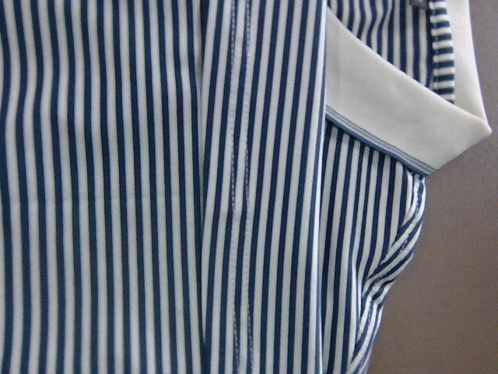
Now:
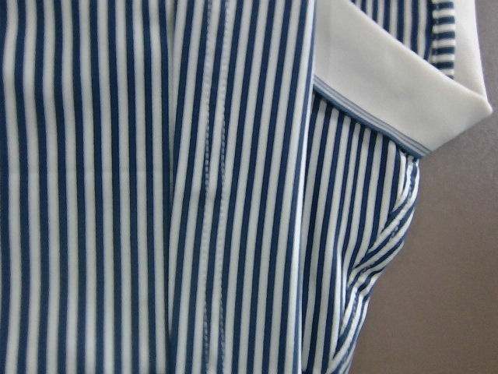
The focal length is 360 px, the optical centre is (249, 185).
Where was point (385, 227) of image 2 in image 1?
[395, 240]
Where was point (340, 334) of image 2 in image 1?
[357, 340]
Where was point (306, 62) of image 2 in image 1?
[319, 95]
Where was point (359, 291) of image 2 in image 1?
[373, 299]
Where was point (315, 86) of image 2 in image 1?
[327, 115]
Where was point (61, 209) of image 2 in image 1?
[107, 232]
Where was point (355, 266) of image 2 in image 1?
[368, 276]
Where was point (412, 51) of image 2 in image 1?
[415, 80]
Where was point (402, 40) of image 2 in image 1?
[405, 70]
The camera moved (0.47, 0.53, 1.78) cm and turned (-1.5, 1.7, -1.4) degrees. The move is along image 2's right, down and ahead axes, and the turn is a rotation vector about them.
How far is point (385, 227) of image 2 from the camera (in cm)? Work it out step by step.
Same point in image 1: (395, 240)
Lens distortion: small
With the camera's turn undone = (395, 240) rotated by (1.5, -1.7, 1.4) degrees = (381, 233)
Parallax in y = 233 - 227 = 6 px, too small to triangulate
Estimated depth ~ 16.4 cm
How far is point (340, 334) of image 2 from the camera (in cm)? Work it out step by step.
Same point in image 1: (357, 340)
Lens distortion: small
With the camera's turn undone = (357, 340) rotated by (1.5, -1.7, 1.4) degrees = (341, 330)
Parallax in y = 330 - 334 = -4 px, too small to triangulate
Estimated depth ~ 16.1 cm
